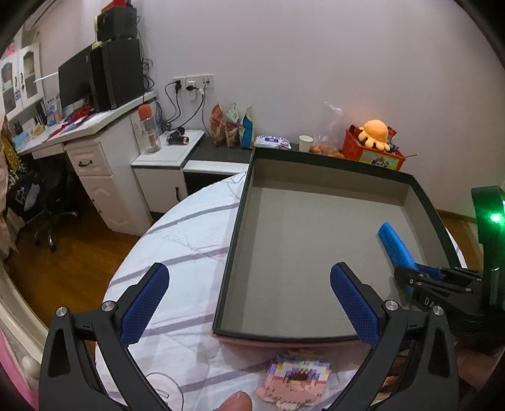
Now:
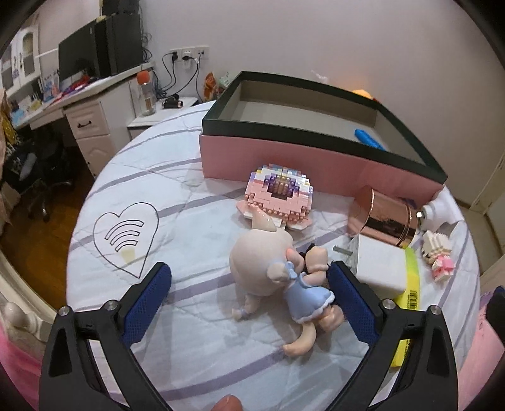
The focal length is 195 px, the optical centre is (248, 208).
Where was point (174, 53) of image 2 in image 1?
[177, 82]
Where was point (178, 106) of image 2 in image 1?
[184, 142]
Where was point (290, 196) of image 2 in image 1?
[308, 385]
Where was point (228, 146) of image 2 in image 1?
[246, 343]
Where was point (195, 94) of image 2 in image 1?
[201, 127]
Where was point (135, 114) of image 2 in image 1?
[139, 150]
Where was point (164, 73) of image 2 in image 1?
[168, 104]
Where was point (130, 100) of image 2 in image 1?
[133, 135]
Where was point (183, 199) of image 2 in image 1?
[202, 374]
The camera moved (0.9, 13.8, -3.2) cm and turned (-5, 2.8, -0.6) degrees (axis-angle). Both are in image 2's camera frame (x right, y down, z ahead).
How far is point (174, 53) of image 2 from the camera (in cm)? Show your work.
Same point in image 1: (177, 82)
Lens distortion: too large to triangulate
Depth ≈ 83.4 cm
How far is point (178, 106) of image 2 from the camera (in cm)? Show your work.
Same point in image 1: (184, 142)
Lens distortion: too large to triangulate
Depth ≈ 93.9 cm
